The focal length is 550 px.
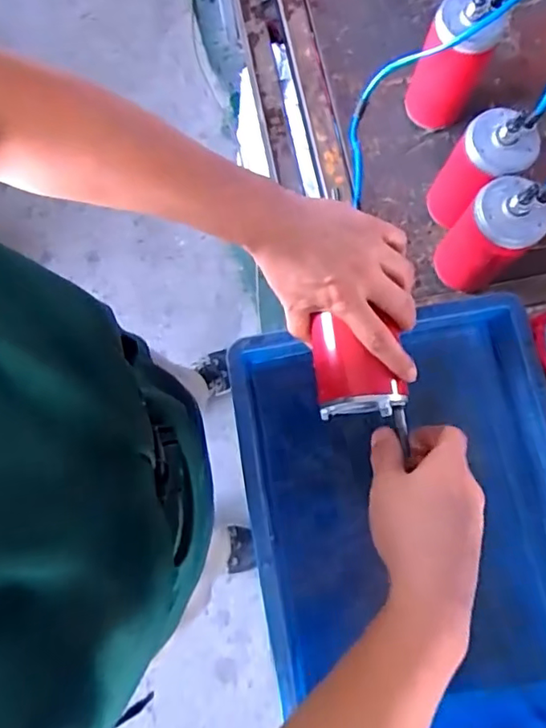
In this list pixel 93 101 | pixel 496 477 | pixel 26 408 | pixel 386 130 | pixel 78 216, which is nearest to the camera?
pixel 26 408

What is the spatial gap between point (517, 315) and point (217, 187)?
325mm

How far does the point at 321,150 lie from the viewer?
725 mm

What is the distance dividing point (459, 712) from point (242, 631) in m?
0.895

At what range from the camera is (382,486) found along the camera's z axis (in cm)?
42.7

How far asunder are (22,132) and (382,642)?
415 millimetres

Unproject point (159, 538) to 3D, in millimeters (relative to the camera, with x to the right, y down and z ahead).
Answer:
(-86, 129, 442)

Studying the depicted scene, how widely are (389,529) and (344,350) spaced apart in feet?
0.513

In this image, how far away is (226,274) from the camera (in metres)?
1.503

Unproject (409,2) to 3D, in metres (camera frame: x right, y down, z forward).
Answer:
(0.197, -0.520, 0.732)

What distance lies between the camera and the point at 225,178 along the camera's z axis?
415mm

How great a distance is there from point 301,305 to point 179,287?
108.3 centimetres

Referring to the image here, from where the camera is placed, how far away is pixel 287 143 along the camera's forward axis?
737 millimetres

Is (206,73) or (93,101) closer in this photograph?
(93,101)

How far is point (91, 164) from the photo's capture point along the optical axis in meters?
0.398

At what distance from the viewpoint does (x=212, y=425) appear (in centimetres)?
136.2

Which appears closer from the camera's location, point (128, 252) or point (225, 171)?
point (225, 171)

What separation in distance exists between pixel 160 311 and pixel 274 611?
3.569ft

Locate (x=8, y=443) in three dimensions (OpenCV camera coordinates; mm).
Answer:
(-135, 39, 293)

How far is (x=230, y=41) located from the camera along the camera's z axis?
5.015ft

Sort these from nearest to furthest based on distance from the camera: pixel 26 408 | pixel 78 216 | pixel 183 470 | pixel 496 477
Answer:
1. pixel 26 408
2. pixel 183 470
3. pixel 496 477
4. pixel 78 216

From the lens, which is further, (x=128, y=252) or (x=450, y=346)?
(x=128, y=252)

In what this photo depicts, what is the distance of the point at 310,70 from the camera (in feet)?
2.389
